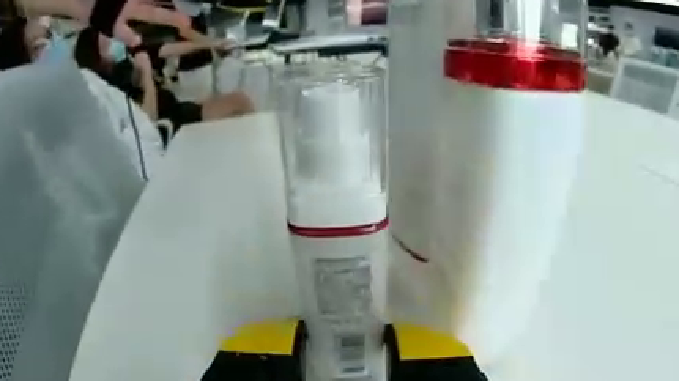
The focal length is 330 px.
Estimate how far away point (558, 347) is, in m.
0.123
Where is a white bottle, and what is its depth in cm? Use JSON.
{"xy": [331, 106], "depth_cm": 7.5}
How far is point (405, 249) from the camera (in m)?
0.160
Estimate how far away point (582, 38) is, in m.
0.073
